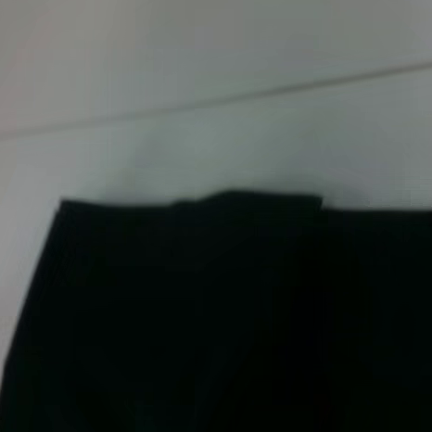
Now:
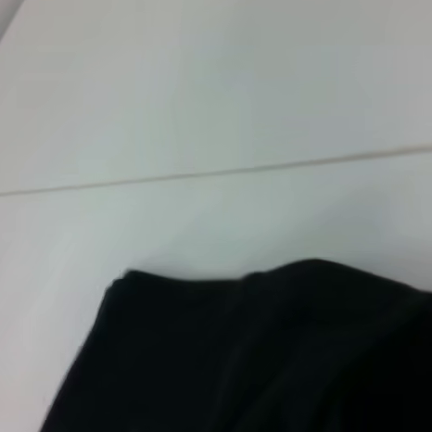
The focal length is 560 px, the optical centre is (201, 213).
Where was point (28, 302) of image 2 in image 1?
out of view
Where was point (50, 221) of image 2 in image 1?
[10, 155]
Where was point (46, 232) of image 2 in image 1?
[8, 166]
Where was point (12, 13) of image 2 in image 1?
out of view
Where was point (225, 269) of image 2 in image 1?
[168, 193]
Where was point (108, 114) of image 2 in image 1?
[54, 44]
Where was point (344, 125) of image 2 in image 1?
[269, 49]
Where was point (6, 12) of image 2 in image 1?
out of view
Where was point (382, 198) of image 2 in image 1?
[300, 120]
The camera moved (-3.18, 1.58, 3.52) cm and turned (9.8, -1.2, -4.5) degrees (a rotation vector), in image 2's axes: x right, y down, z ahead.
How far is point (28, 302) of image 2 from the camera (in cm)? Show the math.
Same point in image 1: out of view, so can't triangulate
Depth by eye ≈ 45.0 cm
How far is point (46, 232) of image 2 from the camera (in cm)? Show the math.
Same point in image 1: (8, 166)
Lens distortion: small
Without the rotation = (8, 166) rotated by (-9.8, 1.2, 4.5) degrees = (22, 247)
Disparity in x = 22 - 46 = -24 px
Pixels from centre = 22 - 201 = -179 px
Depth = (focal length · move right - pixels from centre · move ahead) / disparity = (560 · (-3.18) - (-179) · 3.52) / (-24) = (-1780.8 - (-630.08)) / (-24) = -1150.72 / (-24) = 47.9 cm
